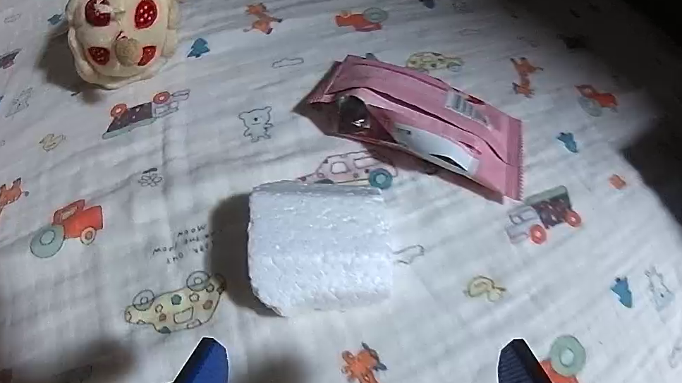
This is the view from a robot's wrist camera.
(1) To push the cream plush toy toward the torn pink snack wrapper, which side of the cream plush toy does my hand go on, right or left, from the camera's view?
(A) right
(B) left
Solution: B
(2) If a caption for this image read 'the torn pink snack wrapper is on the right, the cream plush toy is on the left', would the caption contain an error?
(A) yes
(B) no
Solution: B
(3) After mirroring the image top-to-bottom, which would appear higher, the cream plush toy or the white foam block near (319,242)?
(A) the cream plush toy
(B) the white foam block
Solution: B
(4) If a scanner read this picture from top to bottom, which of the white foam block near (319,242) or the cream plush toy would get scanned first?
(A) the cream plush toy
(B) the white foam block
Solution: A
